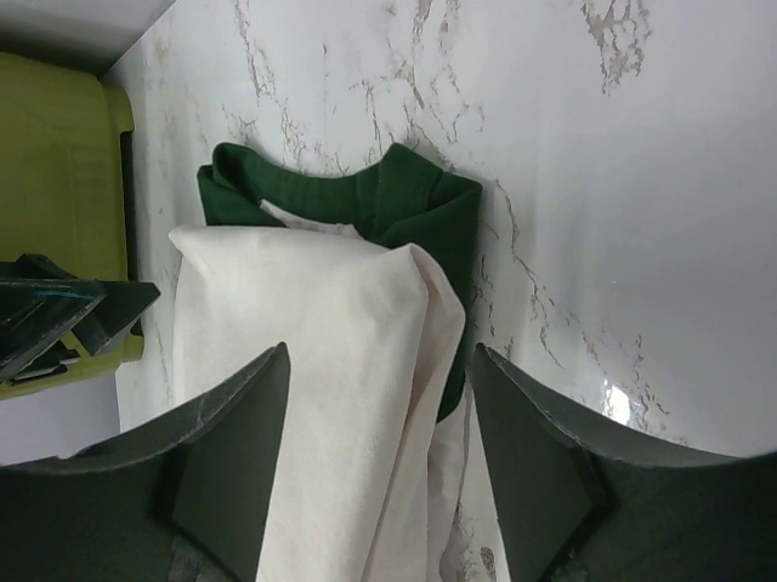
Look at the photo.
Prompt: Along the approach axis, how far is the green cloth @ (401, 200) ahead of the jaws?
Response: 2.9 in

